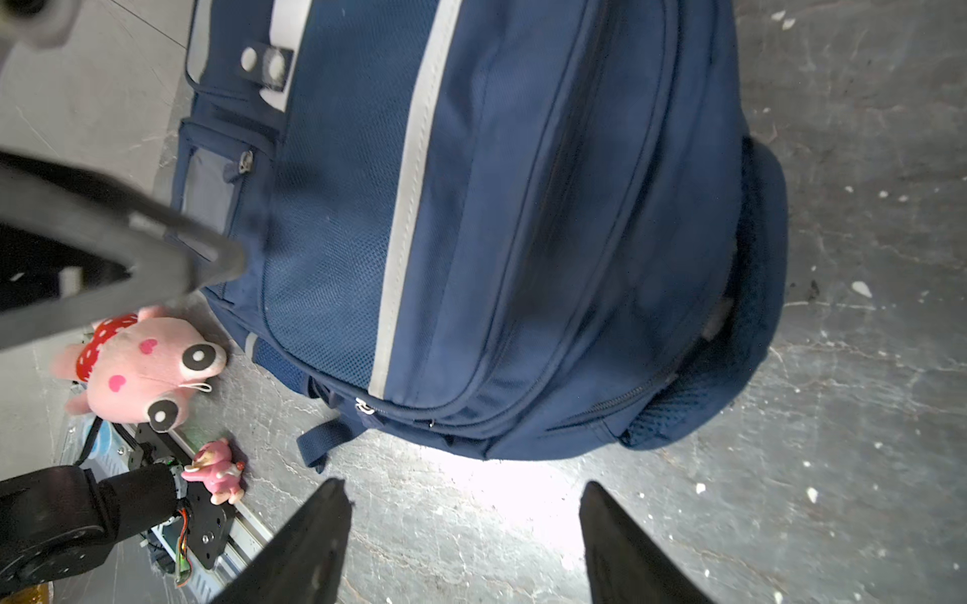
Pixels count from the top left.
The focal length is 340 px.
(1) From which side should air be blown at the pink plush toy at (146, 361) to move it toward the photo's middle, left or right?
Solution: left
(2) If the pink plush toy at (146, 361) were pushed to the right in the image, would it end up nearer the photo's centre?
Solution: yes
